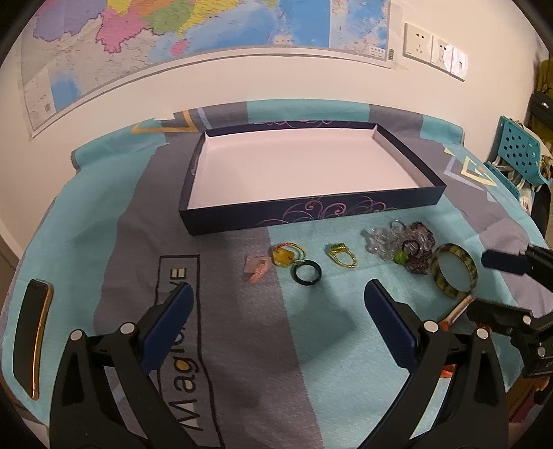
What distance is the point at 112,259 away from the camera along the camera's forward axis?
6.42 inches

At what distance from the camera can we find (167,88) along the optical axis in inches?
11.95

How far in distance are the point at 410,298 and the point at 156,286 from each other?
20.8 centimetres

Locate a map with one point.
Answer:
[194, 38]

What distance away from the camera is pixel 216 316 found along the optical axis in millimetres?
137

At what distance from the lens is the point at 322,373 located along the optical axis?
10.9 cm

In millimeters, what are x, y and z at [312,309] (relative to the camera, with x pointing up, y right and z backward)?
(-62, 25, -142)

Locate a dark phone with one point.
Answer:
[31,337]

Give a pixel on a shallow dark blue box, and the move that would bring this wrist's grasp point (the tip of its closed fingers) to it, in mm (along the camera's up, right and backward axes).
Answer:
(311, 216), offset (41, 31, -65)

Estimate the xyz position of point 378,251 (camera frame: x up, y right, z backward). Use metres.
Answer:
(-0.026, 0.091, -0.175)

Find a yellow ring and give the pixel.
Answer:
[283,257]

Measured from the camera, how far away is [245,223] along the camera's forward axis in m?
0.189

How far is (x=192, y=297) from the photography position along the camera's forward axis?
0.105 meters

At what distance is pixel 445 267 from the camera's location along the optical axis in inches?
6.20

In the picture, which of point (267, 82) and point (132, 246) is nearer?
point (132, 246)

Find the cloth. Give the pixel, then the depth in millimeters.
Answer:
(242, 345), 123 millimeters

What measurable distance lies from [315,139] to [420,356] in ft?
1.053

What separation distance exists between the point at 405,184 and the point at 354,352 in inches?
8.74

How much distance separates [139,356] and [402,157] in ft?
1.181

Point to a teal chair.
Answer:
[522, 155]

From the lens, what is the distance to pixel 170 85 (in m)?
0.301

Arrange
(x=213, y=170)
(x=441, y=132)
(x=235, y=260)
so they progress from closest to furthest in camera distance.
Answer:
(x=235, y=260) < (x=213, y=170) < (x=441, y=132)
